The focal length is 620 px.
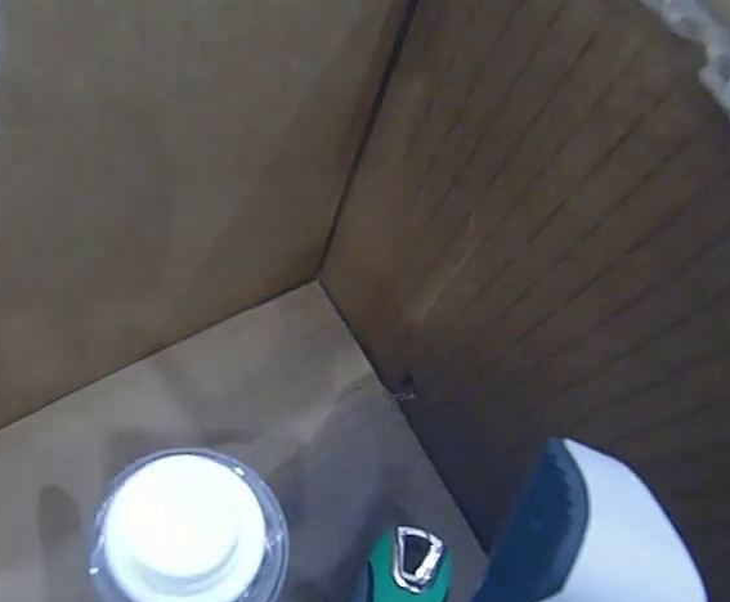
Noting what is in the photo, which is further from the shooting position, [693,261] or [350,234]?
[350,234]

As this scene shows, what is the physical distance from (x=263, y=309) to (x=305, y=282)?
0.065ft

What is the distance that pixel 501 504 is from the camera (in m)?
0.201

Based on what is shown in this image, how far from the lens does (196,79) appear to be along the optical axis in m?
0.122

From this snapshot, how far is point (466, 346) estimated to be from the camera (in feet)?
0.602

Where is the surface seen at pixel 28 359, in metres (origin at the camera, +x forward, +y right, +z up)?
(0.168, -0.099, -0.018)

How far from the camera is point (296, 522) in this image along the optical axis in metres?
0.203

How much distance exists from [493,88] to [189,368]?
13.7 centimetres

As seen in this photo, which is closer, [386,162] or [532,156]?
[532,156]

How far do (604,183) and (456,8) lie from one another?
0.152ft

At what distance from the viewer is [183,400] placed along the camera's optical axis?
0.696 feet

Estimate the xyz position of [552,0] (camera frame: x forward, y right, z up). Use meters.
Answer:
(0.121, 0.031, 0.050)

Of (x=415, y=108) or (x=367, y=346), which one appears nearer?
(x=415, y=108)

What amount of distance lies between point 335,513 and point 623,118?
147 millimetres

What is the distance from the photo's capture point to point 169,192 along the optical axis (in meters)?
0.145

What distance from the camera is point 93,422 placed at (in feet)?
0.661

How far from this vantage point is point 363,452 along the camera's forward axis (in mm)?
220
